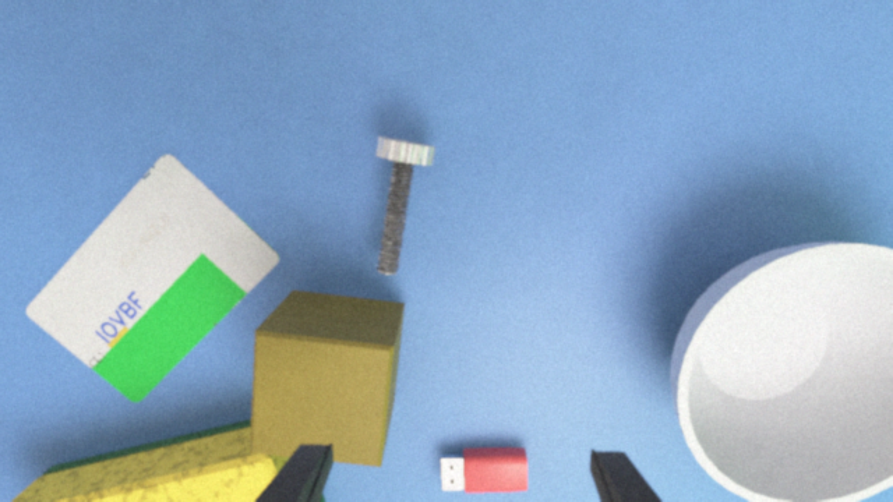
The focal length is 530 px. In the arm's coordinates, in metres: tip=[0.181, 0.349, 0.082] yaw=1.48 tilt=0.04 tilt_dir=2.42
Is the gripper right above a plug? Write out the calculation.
Plug: at (486, 470)
Going straight down, the gripper lands at: (457, 334)
Offset right in the picture ≈ 0.012 m
Offset up in the picture ≈ -0.052 m
Picture right, in the arm's axes = (cos(yaw), sin(yaw)) = (cos(1.48), sin(1.48)) = (0.091, 0.996)
Picture up, in the arm's axes = (-sin(yaw), cos(yaw)) = (-0.996, 0.091)
Move = offset right × picture right + offset up × picture up = 0.012 × (0.091, 0.996) + (-0.052) × (-0.996, 0.091) = (0.053, 0.007) m
New position = tip + move = (0.181, 0.349) + (0.053, 0.007) = (0.234, 0.356) m
Distance to move = √(0.053² + 0.007²) = 0.053 m
Lined up (within 0.02 m)? 0.053 ≥ 0.02, so no
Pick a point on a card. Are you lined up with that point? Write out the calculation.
Card: at (152, 279)
Going straight down, the gripper lands at: (457, 334)
Offset right in the picture ≈ -0.112 m
Offset up in the picture ≈ 0.022 m
Picture right, in the arm's axes = (cos(yaw), sin(yaw)) = (cos(1.48), sin(1.48)) = (0.091, 0.996)
Picture up, in the arm's axes = (-sin(yaw), cos(yaw)) = (-0.996, 0.091)
Move = offset right × picture right + offset up × picture up = -0.112 × (0.091, 0.996) + 0.022 × (-0.996, 0.091) = (-0.032, -0.110) m
New position = tip + move = (0.181, 0.349) + (-0.032, -0.110) = (0.149, 0.239) m
Distance to move = √((-0.032)² + (-0.110)²) = 0.115 m
Lined up (within 0.02 m)? 0.115 ≥ 0.02, so no
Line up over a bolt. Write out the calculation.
Bolt: at (398, 195)
Going straight down, the gripper lands at: (457, 334)
Offset right in the picture ≈ -0.020 m
Offset up in the picture ≈ 0.054 m
Picture right, in the arm's axes = (cos(yaw), sin(yaw)) = (cos(1.48), sin(1.48)) = (0.091, 0.996)
Picture up, in the arm's axes = (-sin(yaw), cos(yaw)) = (-0.996, 0.091)
Move = offset right × picture right + offset up × picture up = -0.020 × (0.091, 0.996) + 0.054 × (-0.996, 0.091) = (-0.056, -0.015) m
New position = tip + move = (0.181, 0.349) + (-0.056, -0.015) = (0.125, 0.334) m
Distance to move = √((-0.056)² + (-0.015)²) = 0.058 m
Lined up to begin with (within 0.02 m)? 0.058 ≥ 0.02, so no
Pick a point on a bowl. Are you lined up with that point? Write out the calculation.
Bowl: at (793, 375)
Going straight down, the gripper lands at: (457, 334)
Offset right in the picture ≈ 0.127 m
Offset up in the picture ≈ -0.014 m
Picture right, in the arm's axes = (cos(yaw), sin(yaw)) = (cos(1.48), sin(1.48)) = (0.091, 0.996)
Picture up, in the arm's axes = (-sin(yaw), cos(yaw)) = (-0.996, 0.091)
Move = offset right × picture right + offset up × picture up = 0.127 × (0.091, 0.996) + (-0.014) × (-0.996, 0.091) = (0.026, 0.125) m
New position = tip + move = (0.181, 0.349) + (0.026, 0.125) = (0.207, 0.474) m
Distance to move = √(0.026² + 0.125²) = 0.128 m
Lined up (within 0.02 m)? 0.128 ≥ 0.02, so no
